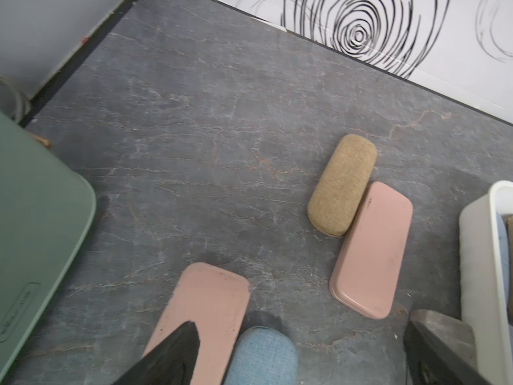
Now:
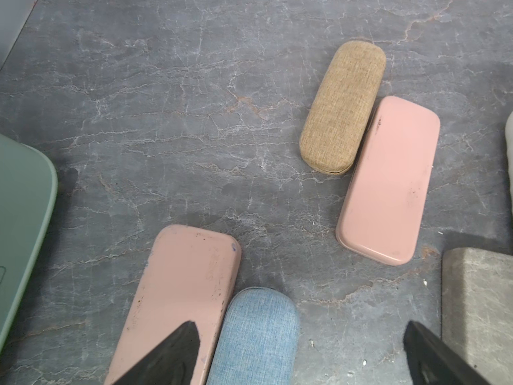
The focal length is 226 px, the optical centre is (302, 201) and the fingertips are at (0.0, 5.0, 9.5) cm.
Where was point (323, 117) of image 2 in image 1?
[329, 190]
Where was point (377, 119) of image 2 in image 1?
[368, 198]
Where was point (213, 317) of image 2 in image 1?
[225, 351]
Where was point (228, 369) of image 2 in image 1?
out of view
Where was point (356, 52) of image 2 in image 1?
[356, 145]
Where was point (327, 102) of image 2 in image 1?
[333, 179]
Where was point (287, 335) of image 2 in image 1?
[288, 373]
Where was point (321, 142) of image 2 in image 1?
[326, 210]
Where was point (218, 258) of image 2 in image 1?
[235, 297]
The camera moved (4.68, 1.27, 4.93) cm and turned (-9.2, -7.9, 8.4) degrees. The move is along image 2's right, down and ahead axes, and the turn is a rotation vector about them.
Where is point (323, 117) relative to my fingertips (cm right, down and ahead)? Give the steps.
In image 1: (329, 190)
Lens distortion: small
With the camera's turn undone = (329, 190) rotated by (9.2, 7.9, -8.4) degrees = (358, 146)
Shift in x = 358 - 323 = 35 px
Pixels from centre = 358 - 302 = 56 px
Depth = (focal length * move right - pixels from centre * move ahead) / shift = (226 * 4.68 - 56 * 4.93) / 35 = (1057.68 - 276.08) / 35 = 781.6 / 35 = 22.3 cm
Right of the camera ≈ 2.0 cm
Down from the camera ≈ -7.8 cm
Offset = (right, down, depth) - fingertips = (2.0, -7.8, 22.3) - (0.0, 5.0, 9.5) = (2.0, -12.8, 12.8) cm
If I closed now, would that point be between the fingertips? no
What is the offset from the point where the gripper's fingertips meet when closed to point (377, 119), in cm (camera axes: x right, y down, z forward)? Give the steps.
In image 1: (368, 198)
Lens distortion: small, but non-square pixels can throw off triangulation
Depth ≈ 23.5 cm
Right of the camera ≈ 7.9 cm
Down from the camera ≈ -8.0 cm
Offset = (right, down, depth) - fingertips = (7.9, -8.0, 23.5) - (0.0, 5.0, 9.5) = (7.9, -13.0, 14.0) cm
If I closed now, would that point be between the fingertips? no
